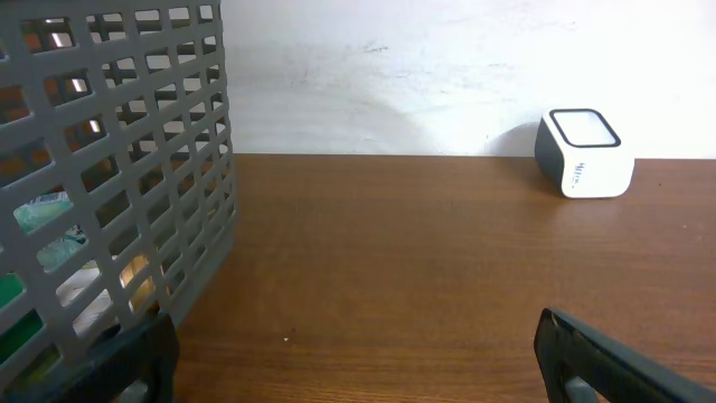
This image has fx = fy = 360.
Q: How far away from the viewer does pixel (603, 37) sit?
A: About 51.0 cm
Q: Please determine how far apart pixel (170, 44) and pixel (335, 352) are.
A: About 25.1 cm
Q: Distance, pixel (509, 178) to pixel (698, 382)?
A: About 32.8 cm
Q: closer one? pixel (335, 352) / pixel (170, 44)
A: Pixel (170, 44)
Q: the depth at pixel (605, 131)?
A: About 49.2 cm
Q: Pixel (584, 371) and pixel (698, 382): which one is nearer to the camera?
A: Pixel (584, 371)
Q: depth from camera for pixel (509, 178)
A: About 54.3 cm
